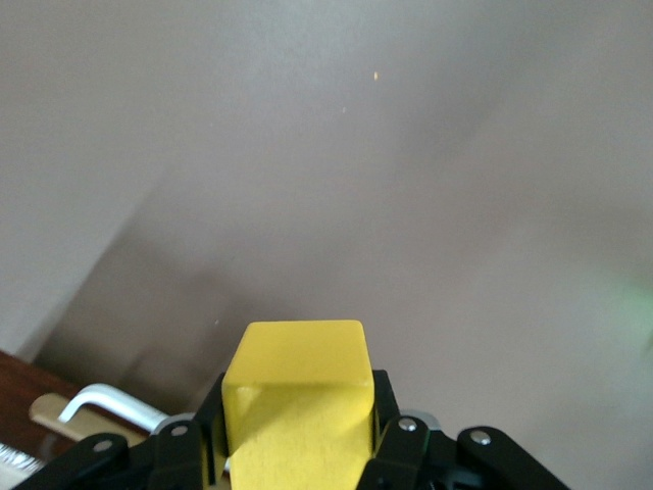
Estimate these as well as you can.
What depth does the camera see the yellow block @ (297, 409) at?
131 mm
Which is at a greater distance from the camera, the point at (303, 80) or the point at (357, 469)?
the point at (303, 80)
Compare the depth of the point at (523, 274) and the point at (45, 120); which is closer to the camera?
the point at (45, 120)
